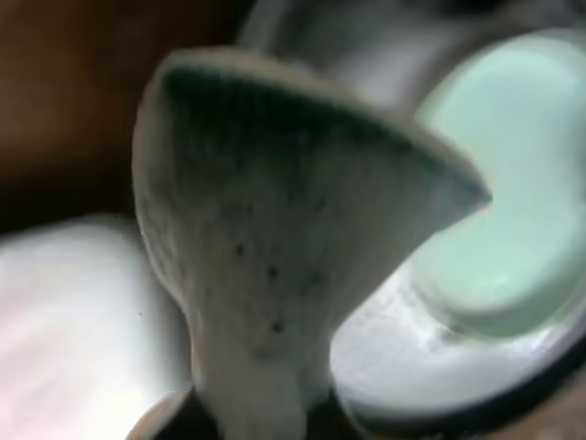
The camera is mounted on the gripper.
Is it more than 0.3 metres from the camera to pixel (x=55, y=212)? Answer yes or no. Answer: No.
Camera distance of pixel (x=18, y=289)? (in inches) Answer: I'd estimate 6.1 inches.
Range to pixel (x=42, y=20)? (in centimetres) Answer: 16.3 centimetres from the camera.
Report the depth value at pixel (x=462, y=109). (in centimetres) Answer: Pixel (x=462, y=109) sits about 23.1 centimetres away.
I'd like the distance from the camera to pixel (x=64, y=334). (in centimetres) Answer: It's about 16.7 centimetres away.
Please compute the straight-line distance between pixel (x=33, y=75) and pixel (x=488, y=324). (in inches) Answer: Around 12.5 inches.
